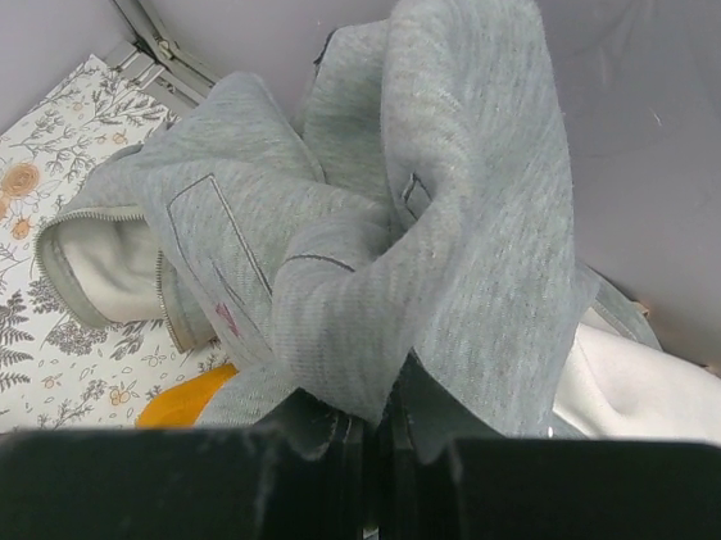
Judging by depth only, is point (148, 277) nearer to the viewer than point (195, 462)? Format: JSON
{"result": false}
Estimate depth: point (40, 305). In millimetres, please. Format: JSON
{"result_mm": 463}
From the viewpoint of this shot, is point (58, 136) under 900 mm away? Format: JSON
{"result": true}
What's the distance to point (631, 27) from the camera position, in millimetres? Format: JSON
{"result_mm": 195}
